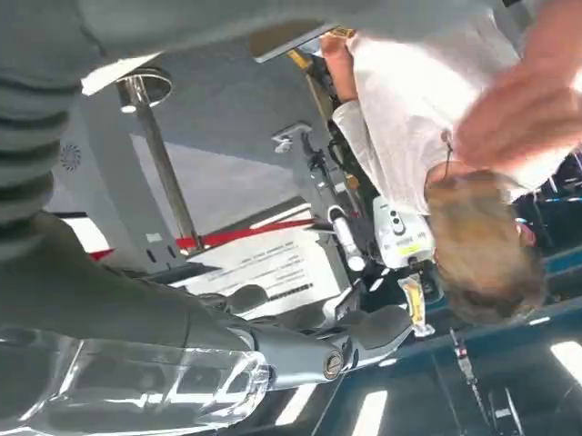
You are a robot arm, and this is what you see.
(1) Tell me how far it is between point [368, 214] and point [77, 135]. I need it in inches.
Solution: About 56.9 in, straight-line.
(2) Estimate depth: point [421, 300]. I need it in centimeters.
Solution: Point [421, 300] sits about 193.6 cm away.
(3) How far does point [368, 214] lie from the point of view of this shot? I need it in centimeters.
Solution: Somewhere near 219.7 cm.
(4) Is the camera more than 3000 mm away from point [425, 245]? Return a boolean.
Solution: False
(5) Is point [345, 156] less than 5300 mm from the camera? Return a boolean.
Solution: True
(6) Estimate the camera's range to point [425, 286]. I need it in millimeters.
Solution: I'd say 2010 mm.
